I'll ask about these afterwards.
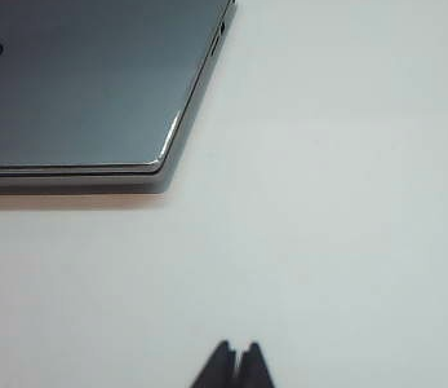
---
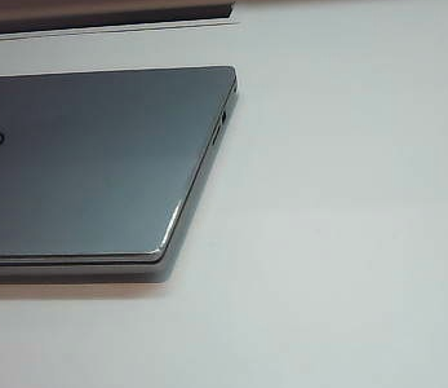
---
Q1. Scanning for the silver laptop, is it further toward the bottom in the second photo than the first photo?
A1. Yes

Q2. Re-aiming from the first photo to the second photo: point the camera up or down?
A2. Up

